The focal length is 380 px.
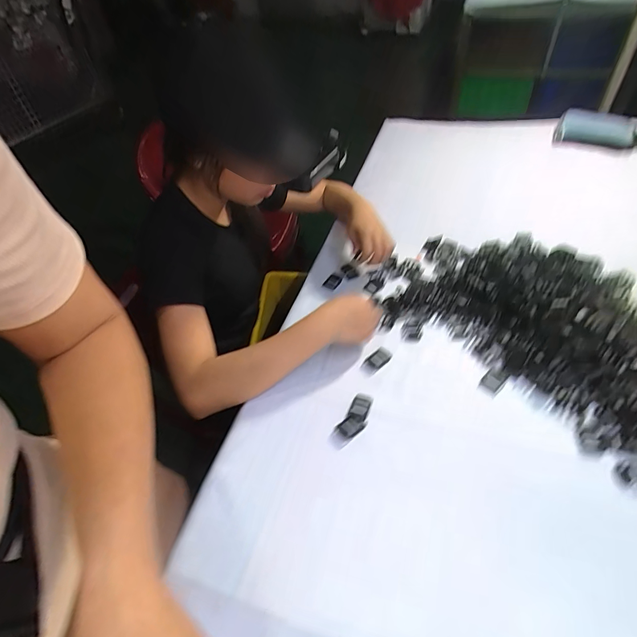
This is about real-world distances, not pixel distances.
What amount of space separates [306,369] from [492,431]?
0.862 feet

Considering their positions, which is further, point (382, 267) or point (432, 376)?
point (382, 267)

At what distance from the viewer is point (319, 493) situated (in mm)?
465

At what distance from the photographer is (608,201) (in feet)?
3.784

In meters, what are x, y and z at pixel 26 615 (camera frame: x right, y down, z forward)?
(-0.171, 0.173, 0.224)

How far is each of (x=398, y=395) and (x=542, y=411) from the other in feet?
0.623

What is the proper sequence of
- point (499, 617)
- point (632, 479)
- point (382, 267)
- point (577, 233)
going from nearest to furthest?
point (499, 617) < point (632, 479) < point (382, 267) < point (577, 233)

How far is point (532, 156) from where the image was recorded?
3.793ft

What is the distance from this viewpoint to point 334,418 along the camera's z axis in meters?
0.511

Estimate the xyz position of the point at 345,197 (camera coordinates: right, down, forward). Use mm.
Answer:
(55, -246, 782)

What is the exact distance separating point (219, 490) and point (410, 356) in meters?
0.326

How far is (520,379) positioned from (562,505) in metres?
0.167

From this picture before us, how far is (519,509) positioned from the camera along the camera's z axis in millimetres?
436

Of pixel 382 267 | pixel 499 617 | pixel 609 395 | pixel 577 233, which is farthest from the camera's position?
pixel 577 233

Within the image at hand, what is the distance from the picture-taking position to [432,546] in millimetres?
419

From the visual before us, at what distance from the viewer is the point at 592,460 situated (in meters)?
0.463

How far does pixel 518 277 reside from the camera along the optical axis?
2.077 ft

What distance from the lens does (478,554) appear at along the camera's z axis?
41.1 centimetres

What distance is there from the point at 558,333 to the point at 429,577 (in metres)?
0.368

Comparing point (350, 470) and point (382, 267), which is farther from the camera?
point (382, 267)

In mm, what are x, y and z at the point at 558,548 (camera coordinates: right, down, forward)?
(256, 246, 409)

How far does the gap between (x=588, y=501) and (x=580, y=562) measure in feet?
0.220

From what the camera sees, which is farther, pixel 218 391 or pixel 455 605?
pixel 218 391
